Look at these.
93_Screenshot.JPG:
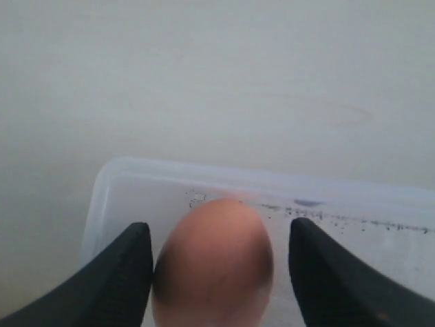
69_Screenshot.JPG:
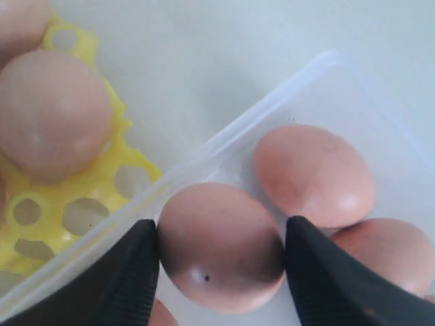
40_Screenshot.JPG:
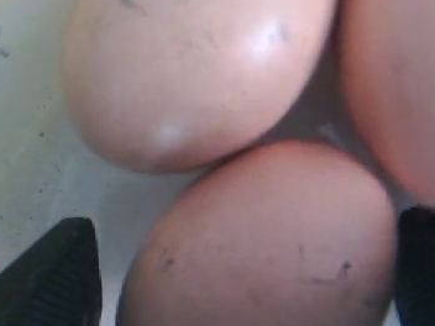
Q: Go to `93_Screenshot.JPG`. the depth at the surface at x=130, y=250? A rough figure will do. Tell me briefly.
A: Around 0.10 meters.
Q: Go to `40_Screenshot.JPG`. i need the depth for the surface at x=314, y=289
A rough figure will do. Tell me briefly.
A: Approximately 0.09 meters.
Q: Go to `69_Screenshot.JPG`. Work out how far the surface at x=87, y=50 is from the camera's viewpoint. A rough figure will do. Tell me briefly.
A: Approximately 0.18 meters.
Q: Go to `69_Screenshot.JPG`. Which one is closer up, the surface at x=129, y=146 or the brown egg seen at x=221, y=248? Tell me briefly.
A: The brown egg seen at x=221, y=248 is closest.
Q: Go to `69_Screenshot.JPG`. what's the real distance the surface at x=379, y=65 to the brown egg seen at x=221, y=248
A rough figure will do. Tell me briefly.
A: roughly 0.16 meters
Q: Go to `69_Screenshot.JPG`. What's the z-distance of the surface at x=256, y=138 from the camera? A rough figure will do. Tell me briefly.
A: Maybe 0.19 meters.
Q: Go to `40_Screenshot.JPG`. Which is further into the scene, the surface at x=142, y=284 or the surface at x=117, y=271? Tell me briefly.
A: I'd go with the surface at x=117, y=271.
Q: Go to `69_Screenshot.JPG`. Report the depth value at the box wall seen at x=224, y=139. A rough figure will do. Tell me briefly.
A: 0.18 meters, roughly.
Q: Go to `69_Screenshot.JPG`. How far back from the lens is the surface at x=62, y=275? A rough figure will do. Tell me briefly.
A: Its depth is about 0.16 meters.
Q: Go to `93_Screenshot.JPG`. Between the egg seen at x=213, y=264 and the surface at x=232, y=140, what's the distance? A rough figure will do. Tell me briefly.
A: I get 0.08 meters.
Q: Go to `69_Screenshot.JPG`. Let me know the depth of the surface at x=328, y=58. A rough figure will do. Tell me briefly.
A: Depth: 0.20 meters.
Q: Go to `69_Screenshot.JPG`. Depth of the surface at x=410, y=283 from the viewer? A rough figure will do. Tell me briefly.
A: 0.14 meters or so.
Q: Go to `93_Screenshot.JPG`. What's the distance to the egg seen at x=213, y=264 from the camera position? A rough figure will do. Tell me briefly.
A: It's 0.10 meters away.
